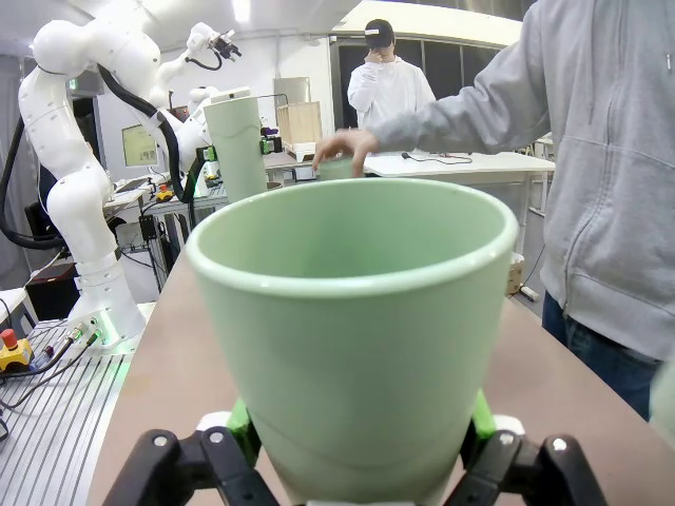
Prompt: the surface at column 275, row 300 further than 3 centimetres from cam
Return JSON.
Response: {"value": true}

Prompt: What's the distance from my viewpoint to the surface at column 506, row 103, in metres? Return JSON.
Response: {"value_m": 0.56}

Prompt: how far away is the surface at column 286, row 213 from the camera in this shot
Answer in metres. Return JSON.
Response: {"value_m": 0.12}

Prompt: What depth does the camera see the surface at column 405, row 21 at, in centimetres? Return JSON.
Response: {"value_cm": 525}

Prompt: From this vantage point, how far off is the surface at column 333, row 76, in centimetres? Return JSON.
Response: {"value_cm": 565}

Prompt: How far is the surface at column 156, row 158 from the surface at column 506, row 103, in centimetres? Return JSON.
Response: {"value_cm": 296}

